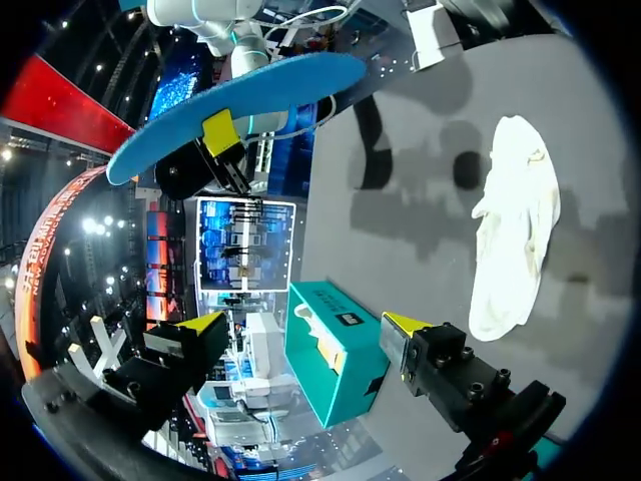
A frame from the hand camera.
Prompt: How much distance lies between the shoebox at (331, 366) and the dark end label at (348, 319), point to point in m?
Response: roughly 0.313m

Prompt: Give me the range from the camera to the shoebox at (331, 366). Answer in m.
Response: roughly 0.656m

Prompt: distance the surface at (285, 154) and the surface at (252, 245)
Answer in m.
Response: roughly 3.761m

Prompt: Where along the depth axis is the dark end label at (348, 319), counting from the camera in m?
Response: roughly 0.478m

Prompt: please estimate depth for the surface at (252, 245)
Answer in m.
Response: roughly 5.608m

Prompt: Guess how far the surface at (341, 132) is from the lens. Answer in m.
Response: roughly 0.681m

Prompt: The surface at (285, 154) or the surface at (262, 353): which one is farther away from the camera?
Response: the surface at (262, 353)

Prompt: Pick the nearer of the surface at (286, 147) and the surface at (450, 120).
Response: the surface at (450, 120)

